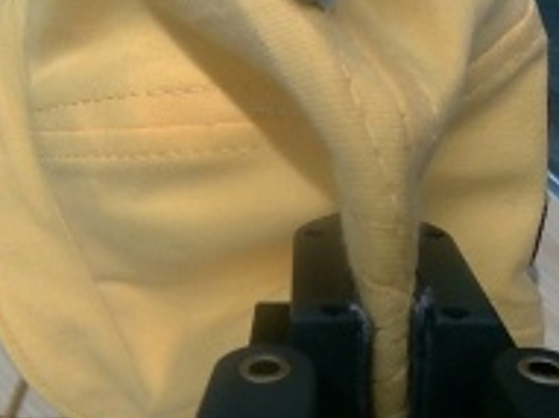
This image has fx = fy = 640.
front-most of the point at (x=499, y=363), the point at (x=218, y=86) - The point at (x=499, y=363)
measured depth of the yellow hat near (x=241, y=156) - 4.7 inches
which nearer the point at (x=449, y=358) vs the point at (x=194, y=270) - The point at (x=449, y=358)
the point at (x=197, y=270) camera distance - 5.3 inches
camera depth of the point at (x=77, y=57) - 4.9 inches
